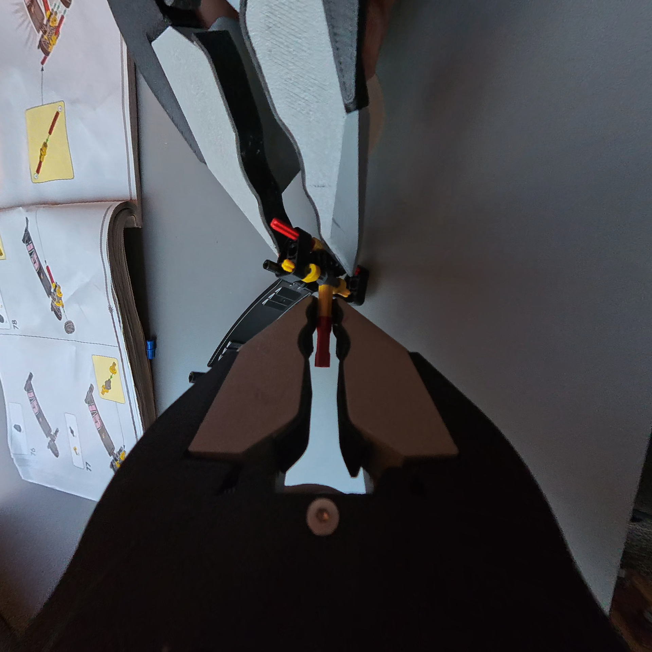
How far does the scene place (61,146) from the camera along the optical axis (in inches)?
8.87

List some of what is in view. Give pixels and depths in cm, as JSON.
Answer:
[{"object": "long curved black panel", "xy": [261, 310], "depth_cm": 16.3}, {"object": "open instruction booklet", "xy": [63, 247], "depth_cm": 21.3}]

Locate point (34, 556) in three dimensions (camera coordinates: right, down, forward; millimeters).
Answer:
(-328, 259, 307)

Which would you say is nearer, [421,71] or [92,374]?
[421,71]

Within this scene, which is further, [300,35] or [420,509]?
[300,35]

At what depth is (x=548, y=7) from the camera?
0.430 ft

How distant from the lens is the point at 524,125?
0.139 meters

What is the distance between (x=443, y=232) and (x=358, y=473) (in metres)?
0.156

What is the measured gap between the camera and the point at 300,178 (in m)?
0.176

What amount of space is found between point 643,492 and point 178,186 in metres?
0.448

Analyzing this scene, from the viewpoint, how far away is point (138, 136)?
0.687 ft

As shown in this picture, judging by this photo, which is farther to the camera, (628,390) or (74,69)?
(74,69)

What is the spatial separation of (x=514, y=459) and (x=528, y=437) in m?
0.119

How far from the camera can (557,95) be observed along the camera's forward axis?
13.4 cm

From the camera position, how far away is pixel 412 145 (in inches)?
6.10

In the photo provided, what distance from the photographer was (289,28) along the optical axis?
0.252 ft

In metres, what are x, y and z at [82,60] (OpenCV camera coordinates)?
(-0.187, -0.204, 0.210)

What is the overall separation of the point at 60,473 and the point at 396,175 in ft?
1.326
